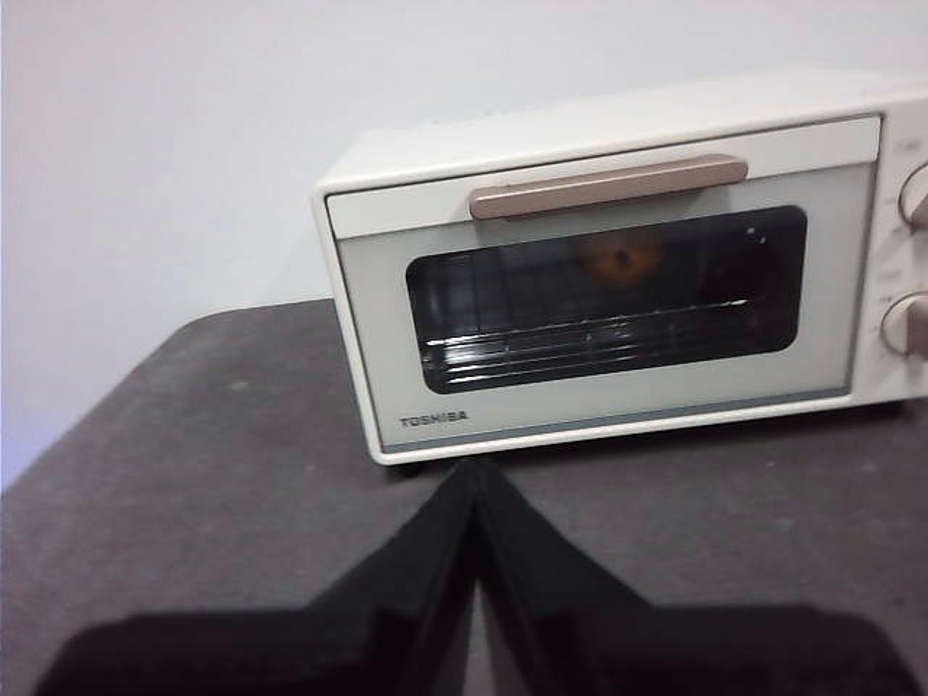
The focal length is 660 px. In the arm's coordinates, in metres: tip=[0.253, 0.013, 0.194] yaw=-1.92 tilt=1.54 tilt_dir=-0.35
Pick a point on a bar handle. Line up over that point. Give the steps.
Bar handle: at (608, 186)
Spot straight below the gripper: below the image
Offset right in the image ~ 0.068 m
Offset up in the image ~ 0.226 m
Image right, in the arm's axes = (cos(yaw), sin(yaw)) = (cos(-1.92), sin(-1.92)) = (-0.342, -0.940)
Image up, in the arm's axes = (-sin(yaw), cos(yaw)) = (0.940, -0.342)
Move = offset right * image right + offset up * image up = 0.068 * (-0.342, -0.940) + 0.226 * (0.940, -0.342) = (0.189, -0.141) m
New position = tip + move = (0.253, 0.013) + (0.189, -0.141) = (0.442, -0.128) m
Distance to move = sqrt(0.189**2 + (-0.141)**2) = 0.236 m
Already lined up (within 0.02 m)? 0.236 >= 0.02, so no
